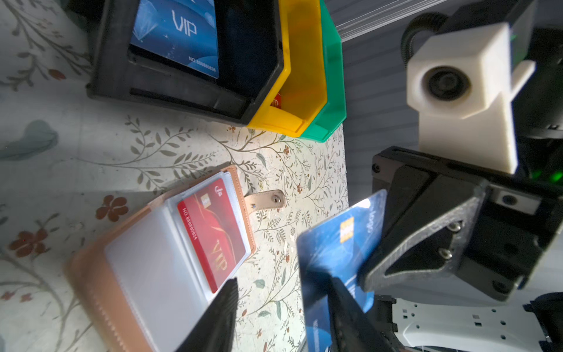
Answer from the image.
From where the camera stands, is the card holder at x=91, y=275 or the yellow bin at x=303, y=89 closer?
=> card holder
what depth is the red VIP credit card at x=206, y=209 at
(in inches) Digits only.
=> 7.0
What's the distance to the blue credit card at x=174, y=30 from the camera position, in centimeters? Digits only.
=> 14.8
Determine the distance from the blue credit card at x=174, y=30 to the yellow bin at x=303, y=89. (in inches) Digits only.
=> 6.5
